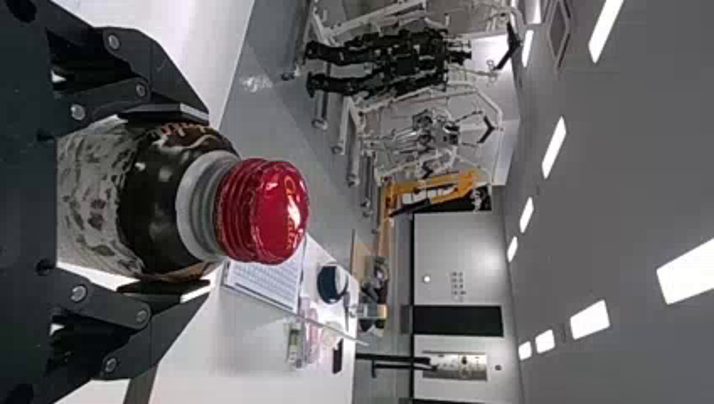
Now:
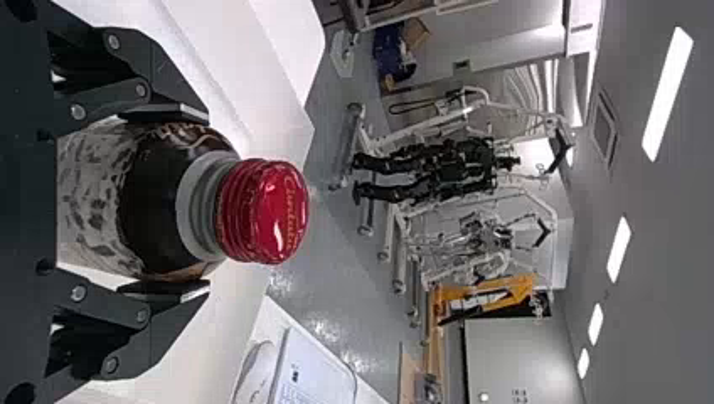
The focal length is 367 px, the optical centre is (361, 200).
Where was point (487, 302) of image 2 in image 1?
[434, 195]
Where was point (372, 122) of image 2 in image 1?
[327, 6]
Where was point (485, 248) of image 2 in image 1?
[434, 144]
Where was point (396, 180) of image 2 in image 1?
[350, 72]
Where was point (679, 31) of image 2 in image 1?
out of view
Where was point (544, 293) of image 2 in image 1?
[485, 187]
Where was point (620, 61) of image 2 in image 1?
out of view
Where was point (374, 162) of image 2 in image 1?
[328, 52]
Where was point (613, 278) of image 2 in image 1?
[546, 175]
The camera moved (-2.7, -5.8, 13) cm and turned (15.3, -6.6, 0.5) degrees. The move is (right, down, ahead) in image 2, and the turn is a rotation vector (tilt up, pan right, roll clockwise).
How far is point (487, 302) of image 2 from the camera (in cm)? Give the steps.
Same point in image 1: (434, 195)
Lens distortion: small
Corrected for the turn = (434, 195) rotated by (-15.3, 6.6, -0.5) degrees = (483, 296)
Parallax in y = 296 − 302 = -6 px, too small to triangulate
Depth ≈ 542.1 cm
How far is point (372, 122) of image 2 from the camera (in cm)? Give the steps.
Same point in image 1: (327, 6)
Lens distortion: small
Corrected for the turn = (327, 6) rotated by (-15.3, 6.6, -0.5) degrees = (370, 119)
Parallax in y = 119 − 122 = -3 px, too small to triangulate
Depth ≈ 389.1 cm
